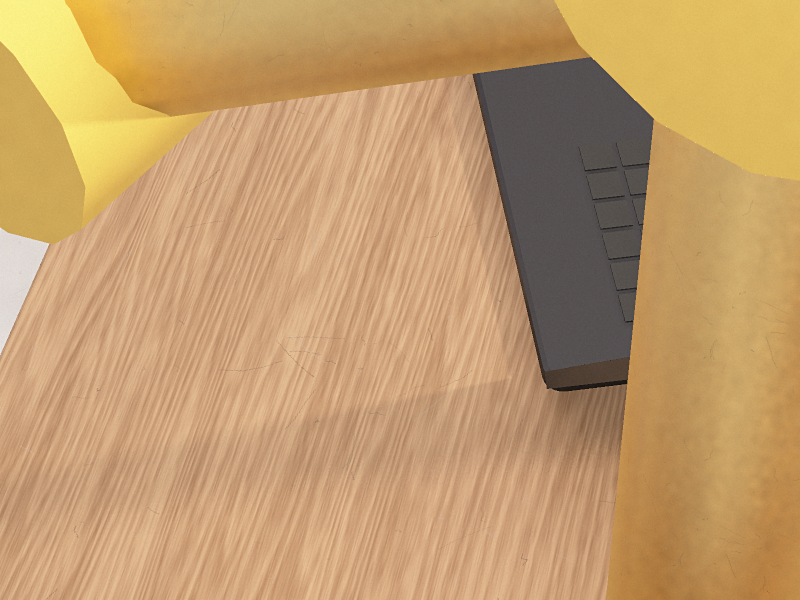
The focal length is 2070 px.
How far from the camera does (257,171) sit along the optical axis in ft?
3.42

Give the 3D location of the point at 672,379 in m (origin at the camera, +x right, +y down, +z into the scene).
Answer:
(0.069, 0.020, 0.526)

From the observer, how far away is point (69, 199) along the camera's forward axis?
59.0 cm

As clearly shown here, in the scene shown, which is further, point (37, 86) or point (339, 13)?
point (37, 86)

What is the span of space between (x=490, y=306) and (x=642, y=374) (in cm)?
44.5

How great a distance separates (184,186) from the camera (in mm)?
1037

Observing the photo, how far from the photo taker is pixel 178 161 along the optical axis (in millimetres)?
1047

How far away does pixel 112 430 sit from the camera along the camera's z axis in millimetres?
947

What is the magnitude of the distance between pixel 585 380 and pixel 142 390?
22.7cm

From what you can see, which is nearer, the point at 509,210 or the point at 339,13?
the point at 339,13

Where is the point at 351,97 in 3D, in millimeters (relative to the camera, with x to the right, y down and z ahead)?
(-25, -105, 1074)

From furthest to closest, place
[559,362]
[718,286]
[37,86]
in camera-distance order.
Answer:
[559,362]
[37,86]
[718,286]

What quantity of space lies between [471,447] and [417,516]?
4.4 centimetres

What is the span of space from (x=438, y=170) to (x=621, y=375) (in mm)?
300

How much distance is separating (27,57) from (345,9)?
10.9cm

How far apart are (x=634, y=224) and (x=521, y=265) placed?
0.06 metres

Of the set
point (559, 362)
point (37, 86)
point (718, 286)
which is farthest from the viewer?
point (559, 362)

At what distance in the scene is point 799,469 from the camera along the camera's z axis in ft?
1.73

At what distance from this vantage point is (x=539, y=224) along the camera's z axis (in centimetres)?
100.5

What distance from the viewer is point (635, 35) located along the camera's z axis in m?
0.42

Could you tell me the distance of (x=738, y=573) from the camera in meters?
0.57

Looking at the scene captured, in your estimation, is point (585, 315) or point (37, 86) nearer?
point (37, 86)

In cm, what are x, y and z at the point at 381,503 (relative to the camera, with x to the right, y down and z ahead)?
(-0.8, 9.1, 92.2)
